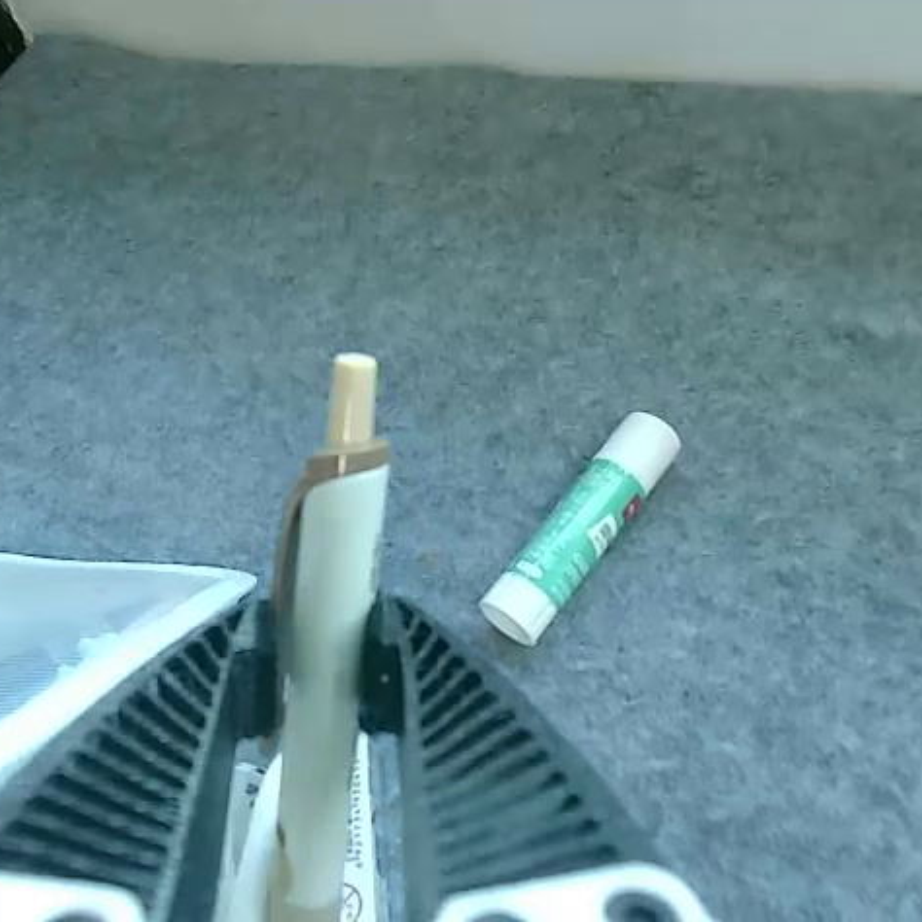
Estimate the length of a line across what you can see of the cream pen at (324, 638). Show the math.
Real size ≈ 1.3 cm
Edges: (275, 633), (362, 643)
Size in pixels = √((362 - 275)² + (643 - 633)²) = 88 px
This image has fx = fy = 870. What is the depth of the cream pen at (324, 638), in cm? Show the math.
Depth = focal length · real size / size in pixels = 870 · 1.3 / 88 = 12.9 cm
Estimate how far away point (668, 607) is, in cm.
26.1
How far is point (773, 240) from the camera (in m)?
0.334
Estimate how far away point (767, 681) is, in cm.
24.1
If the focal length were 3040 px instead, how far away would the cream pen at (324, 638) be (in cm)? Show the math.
Depth = focal length · real size / size in pixels = 3040 · 1.3 / 88 = 44.9 cm
